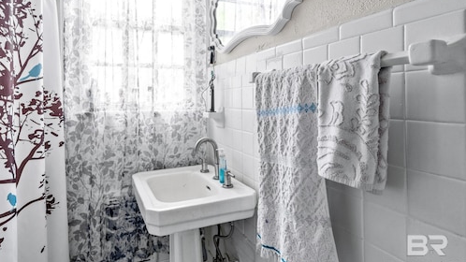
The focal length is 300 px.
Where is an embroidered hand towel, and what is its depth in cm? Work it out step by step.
Position in the image: (353, 121)
Opposite edges: (353, 57), (355, 186)
Apparent size = √((355 - 353)² + (186 - 57)²) = 129 px
True size ≈ 23.7 cm
Depth = focal length · true size / apparent size = 300 · 23.7 / 129 = 55.1 cm
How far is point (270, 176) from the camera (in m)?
0.752
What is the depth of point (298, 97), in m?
0.663
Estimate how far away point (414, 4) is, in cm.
54.3
